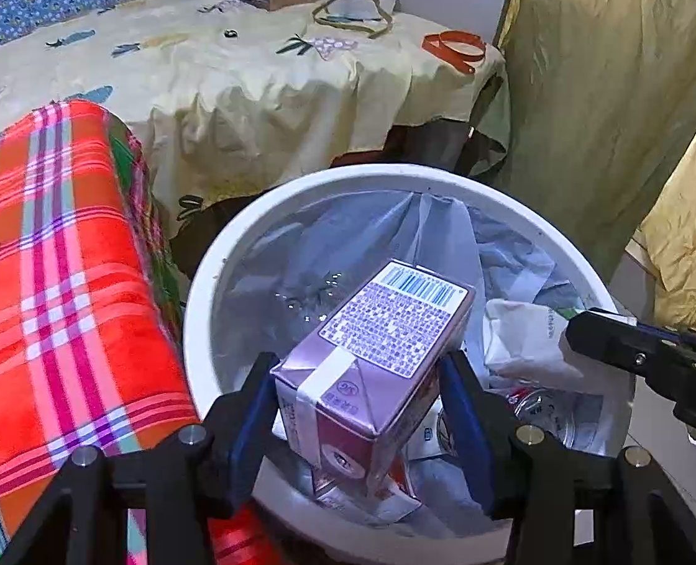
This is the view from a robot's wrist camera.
Question: Estimate the distance from the camera to the white bin at column 204, row 307.
1) 9.3 cm
2) 5.3 cm
3) 16.5 cm
Answer: 3)

Question: Give me the depth of the purple carton at column 375, row 362.
1) 10.5 cm
2) 14.7 cm
Answer: 1)

Question: Quick check: how far is the white bin at column 204, row 307 from the purple carton at column 375, row 362?
1) 4.6 cm
2) 9.4 cm
Answer: 2)

Question: Which one is more distant from the lens: point column 204, row 323 or point column 396, row 323?
1) point column 396, row 323
2) point column 204, row 323
Answer: 2)

Question: Need to know if point column 248, row 328 is further from the camera than point column 356, row 527.
1) No
2) Yes
Answer: 2)

Question: Can you tell how far point column 628, row 59 is from the camera?
1) 52.3 cm
2) 34.0 cm
3) 80.6 cm
Answer: 1)

Question: Can you tell how far point column 146, row 112 is from the camera?
1) 41.4 cm
2) 85.1 cm
Answer: 1)

Question: Could you tell me how far apart point column 628, row 59 and point column 204, row 323 really are?
1) 41.5 cm
2) 86.8 cm
3) 181.2 cm
4) 378.3 cm
Answer: 2)

